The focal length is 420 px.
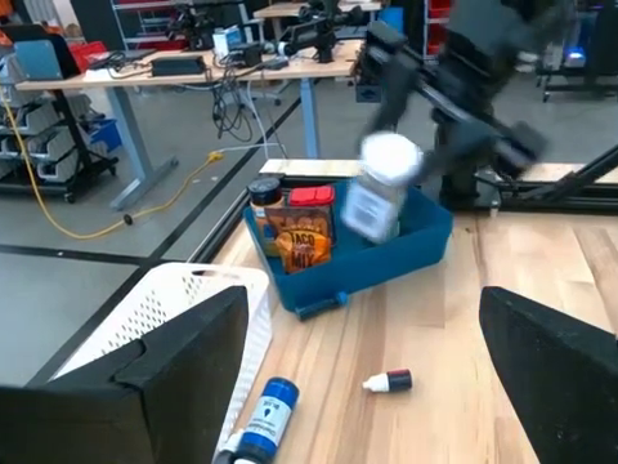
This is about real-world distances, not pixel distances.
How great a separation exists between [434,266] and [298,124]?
10.435ft

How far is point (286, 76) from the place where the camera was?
1937 millimetres

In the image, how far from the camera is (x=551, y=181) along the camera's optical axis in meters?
0.682

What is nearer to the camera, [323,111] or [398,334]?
[398,334]

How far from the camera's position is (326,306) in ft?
1.682

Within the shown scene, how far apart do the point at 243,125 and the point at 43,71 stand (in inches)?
62.73

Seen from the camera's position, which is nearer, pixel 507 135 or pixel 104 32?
pixel 507 135

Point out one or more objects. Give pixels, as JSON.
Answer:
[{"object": "dark bottle", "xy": [264, 205]}]

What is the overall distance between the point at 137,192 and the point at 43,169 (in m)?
0.579

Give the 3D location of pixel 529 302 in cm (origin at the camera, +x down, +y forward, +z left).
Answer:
(1.6, 9.0, -4.9)

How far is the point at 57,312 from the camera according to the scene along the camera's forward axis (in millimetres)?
1895

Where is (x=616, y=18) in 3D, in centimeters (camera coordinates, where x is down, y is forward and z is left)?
(-165.4, 310.0, -238.2)

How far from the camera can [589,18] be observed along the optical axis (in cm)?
317.7

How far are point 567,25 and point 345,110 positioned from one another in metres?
3.490

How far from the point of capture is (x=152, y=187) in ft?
9.427

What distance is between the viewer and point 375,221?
0.364 meters

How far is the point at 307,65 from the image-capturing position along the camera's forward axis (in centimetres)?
196.5

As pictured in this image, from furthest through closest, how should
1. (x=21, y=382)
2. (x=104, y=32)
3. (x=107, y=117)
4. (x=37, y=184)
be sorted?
1. (x=104, y=32)
2. (x=107, y=117)
3. (x=37, y=184)
4. (x=21, y=382)
